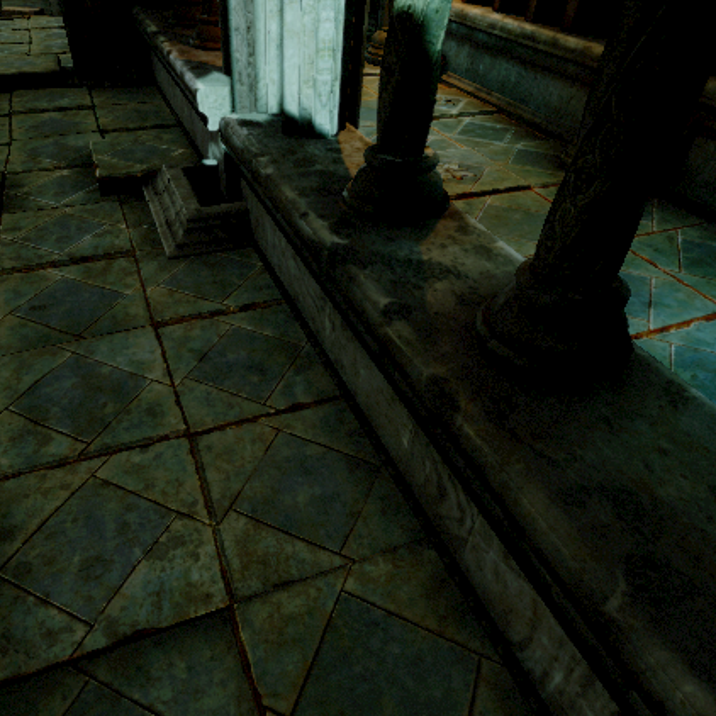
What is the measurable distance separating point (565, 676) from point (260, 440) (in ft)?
4.44

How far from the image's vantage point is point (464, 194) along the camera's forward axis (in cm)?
438

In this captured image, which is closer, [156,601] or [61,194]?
[156,601]

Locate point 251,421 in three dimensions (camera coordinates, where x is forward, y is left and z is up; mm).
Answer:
(2349, 476, -282)

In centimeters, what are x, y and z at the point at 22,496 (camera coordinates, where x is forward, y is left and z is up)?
(193, 127, -52)

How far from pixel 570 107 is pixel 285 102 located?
3.84 m

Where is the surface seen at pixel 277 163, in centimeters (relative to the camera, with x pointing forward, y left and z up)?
(257, 39, 92)

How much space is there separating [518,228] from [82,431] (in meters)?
3.22

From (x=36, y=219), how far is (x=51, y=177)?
80cm

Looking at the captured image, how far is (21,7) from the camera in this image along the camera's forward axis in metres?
9.79

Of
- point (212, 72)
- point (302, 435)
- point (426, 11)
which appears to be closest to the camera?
point (426, 11)

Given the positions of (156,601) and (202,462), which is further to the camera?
(202,462)

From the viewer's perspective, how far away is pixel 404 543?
1.97m

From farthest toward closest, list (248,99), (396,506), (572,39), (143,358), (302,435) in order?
(572,39)
(248,99)
(143,358)
(302,435)
(396,506)

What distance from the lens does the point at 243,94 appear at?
3.43 m

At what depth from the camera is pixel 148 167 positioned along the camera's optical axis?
4004 mm

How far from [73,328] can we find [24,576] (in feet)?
4.65

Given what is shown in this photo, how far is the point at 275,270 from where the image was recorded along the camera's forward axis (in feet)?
10.4

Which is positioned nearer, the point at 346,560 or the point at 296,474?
the point at 346,560

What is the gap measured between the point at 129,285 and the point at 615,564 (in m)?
2.81

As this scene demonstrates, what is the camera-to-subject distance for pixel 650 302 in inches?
134

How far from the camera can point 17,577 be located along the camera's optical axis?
1692 mm

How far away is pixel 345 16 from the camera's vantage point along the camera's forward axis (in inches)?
104
